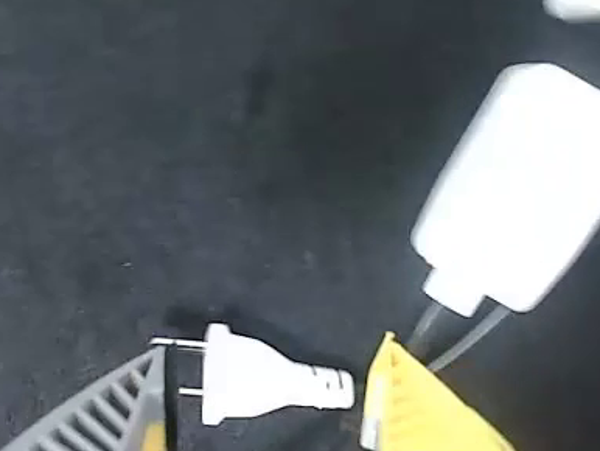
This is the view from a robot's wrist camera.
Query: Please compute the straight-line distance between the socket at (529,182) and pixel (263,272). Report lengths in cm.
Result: I'd say 6.5 cm.
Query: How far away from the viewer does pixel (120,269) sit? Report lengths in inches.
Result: Depth: 7.0 in.
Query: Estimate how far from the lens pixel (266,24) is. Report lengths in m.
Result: Approximately 0.169 m.
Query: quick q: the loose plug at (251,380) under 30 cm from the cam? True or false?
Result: true
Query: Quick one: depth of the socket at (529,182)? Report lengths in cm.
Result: It's 16.2 cm away.
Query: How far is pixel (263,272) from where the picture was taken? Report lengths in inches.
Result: That's 7.1 in.
